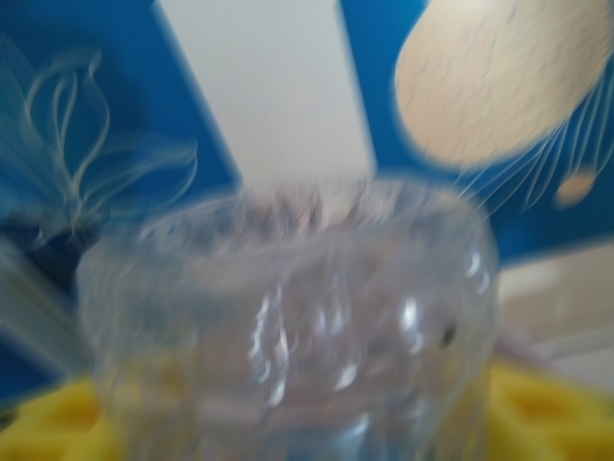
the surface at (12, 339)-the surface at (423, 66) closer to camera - the surface at (423, 66)
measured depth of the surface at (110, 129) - 31.4 cm
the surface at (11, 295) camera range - 37.7 cm
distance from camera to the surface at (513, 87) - 31.1 cm
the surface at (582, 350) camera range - 46.1 cm
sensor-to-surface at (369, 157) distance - 34.3 cm
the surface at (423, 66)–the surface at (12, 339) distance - 47.2 cm
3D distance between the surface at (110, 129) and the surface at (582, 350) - 57.4 cm
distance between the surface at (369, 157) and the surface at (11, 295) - 38.0 cm
